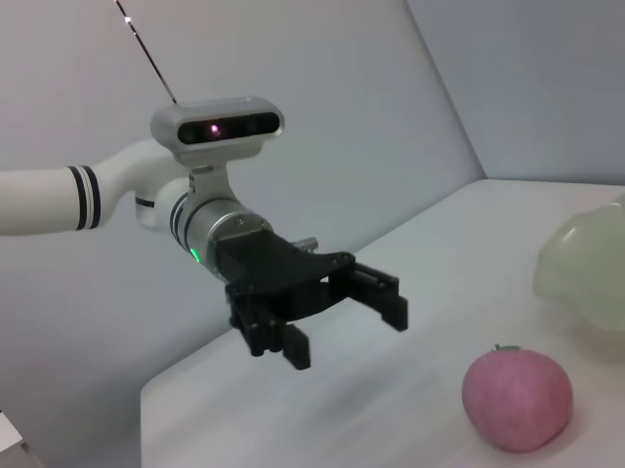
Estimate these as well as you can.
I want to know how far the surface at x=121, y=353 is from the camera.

80.4cm.

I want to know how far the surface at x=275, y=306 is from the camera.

37.1cm.

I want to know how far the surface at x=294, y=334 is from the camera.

34.2cm.

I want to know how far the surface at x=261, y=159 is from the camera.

83.4cm.

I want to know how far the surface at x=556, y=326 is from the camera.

48.0cm.

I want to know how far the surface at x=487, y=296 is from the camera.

57.7cm.

